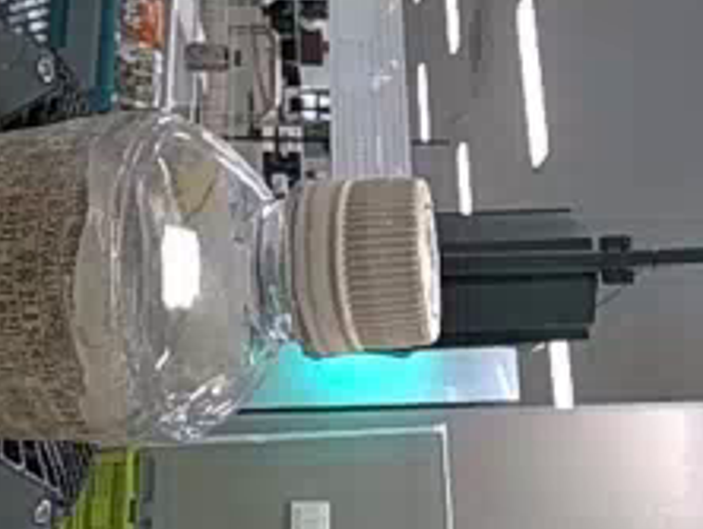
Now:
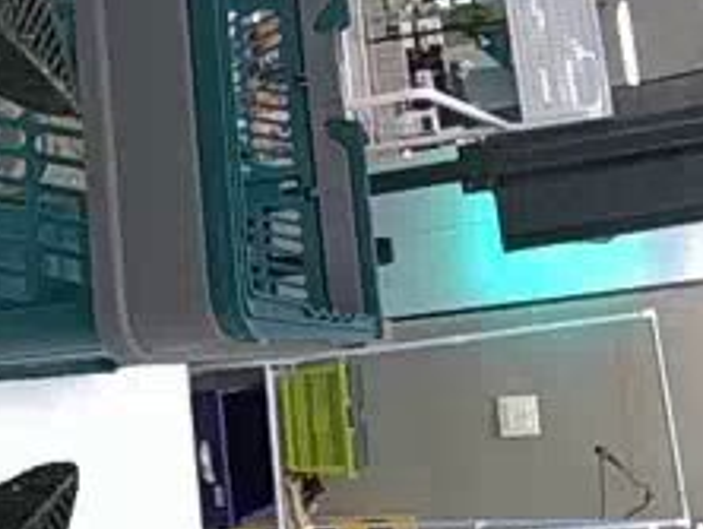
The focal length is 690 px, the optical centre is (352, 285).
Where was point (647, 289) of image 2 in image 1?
[443, 406]
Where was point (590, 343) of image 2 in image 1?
[386, 453]
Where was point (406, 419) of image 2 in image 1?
[196, 518]
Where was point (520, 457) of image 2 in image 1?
out of view
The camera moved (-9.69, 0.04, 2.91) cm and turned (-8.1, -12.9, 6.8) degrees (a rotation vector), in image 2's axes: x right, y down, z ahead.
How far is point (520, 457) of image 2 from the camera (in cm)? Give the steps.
Match in image 1: out of view, so can't triangulate
Depth by eye: about 218.9 cm
